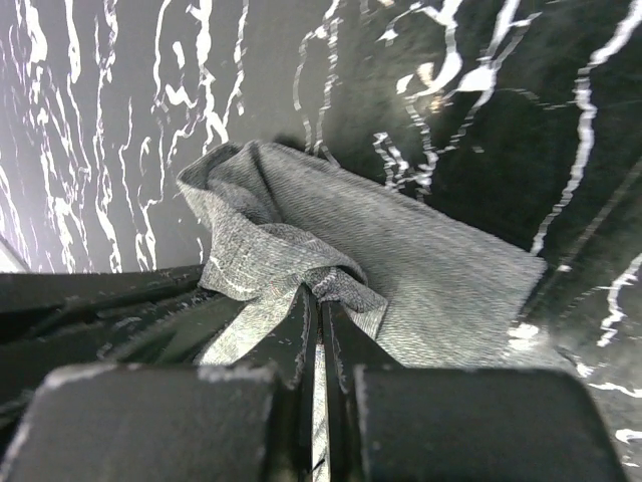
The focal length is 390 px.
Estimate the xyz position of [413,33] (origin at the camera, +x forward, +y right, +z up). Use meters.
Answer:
(0.124, 0.028, 0.067)

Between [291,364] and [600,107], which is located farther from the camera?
[600,107]

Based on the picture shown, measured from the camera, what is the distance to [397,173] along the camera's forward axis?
143mm

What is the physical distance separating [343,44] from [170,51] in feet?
0.34

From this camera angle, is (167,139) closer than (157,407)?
No

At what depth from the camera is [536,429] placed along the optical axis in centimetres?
3.0

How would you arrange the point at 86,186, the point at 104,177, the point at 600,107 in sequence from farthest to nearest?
the point at 86,186, the point at 104,177, the point at 600,107

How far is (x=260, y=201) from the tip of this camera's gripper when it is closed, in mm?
45

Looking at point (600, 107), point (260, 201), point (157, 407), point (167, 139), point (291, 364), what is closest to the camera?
point (157, 407)

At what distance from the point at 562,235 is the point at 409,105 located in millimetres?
63

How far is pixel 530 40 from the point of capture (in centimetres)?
10.6

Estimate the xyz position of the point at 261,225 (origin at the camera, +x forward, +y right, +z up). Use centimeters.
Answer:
(13.6, -2.2, 0.7)

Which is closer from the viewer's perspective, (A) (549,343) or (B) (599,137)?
(B) (599,137)

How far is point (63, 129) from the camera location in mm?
296

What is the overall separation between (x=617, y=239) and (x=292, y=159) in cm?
11.3

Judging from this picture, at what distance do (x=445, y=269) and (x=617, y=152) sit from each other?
0.194 ft

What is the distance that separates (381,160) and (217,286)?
76mm

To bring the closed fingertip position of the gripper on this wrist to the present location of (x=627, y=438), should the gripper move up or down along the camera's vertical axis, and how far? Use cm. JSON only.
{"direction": "down", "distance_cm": 4.2}

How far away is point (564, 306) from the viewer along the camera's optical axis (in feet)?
0.40

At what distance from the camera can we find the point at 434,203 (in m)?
0.14

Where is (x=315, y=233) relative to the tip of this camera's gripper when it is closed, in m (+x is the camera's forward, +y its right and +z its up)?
(0.009, -0.002, 0.024)

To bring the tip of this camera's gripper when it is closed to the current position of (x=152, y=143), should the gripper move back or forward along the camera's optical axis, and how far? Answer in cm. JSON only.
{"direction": "forward", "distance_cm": 8.1}

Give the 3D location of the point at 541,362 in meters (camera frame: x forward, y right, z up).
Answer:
(0.133, 0.074, -0.040)

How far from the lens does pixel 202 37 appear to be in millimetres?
179

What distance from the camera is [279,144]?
0.564 feet

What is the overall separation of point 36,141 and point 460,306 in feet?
1.23

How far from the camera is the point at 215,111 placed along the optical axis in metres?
0.19
